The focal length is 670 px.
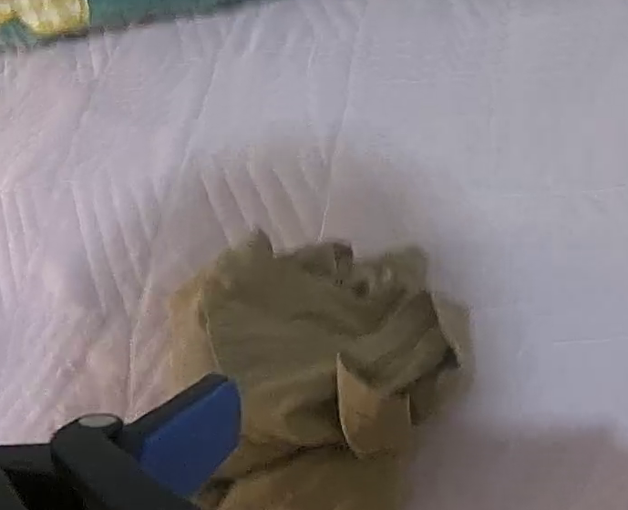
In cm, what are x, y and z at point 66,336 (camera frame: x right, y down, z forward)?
(-19.4, 6.3, 50.0)

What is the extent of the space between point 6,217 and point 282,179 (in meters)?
0.28

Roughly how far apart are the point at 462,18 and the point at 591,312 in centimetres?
29.5

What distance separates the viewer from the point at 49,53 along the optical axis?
2.301 ft

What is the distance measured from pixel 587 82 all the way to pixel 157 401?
0.39 metres

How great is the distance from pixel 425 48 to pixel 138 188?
0.27m

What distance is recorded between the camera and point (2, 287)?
0.55 m

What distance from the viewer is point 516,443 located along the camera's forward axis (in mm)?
366

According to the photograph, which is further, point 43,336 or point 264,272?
point 43,336

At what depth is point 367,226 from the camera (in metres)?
0.47

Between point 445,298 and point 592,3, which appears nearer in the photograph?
point 445,298

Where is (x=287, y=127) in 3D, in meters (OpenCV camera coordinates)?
(-0.023, -0.101, 0.542)

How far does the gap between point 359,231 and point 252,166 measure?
0.11 meters

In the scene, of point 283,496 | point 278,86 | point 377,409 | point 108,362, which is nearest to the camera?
point 377,409

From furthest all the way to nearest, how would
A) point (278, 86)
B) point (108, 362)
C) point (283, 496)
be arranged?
point (278, 86), point (108, 362), point (283, 496)

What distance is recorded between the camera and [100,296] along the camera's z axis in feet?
1.67

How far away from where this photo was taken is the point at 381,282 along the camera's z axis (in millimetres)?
390

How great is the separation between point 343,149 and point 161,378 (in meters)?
0.22

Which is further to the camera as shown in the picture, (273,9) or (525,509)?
(273,9)

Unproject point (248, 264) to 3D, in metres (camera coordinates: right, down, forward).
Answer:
(-0.039, 0.006, 0.406)

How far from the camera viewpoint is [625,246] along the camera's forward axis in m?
0.41

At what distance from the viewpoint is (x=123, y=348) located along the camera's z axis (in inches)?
18.82

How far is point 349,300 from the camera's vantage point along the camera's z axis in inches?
15.19
